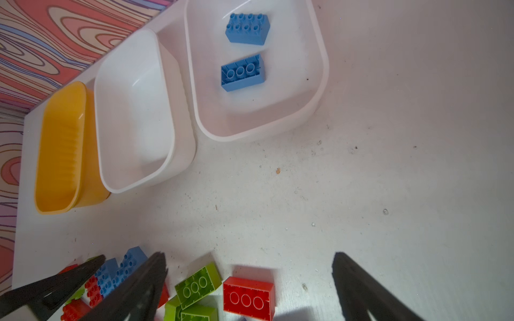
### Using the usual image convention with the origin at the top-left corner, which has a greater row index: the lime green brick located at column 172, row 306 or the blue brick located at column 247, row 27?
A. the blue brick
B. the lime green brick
B.

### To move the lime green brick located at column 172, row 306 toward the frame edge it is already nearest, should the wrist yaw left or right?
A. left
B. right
B.

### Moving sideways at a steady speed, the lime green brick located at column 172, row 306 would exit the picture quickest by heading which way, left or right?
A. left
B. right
A.

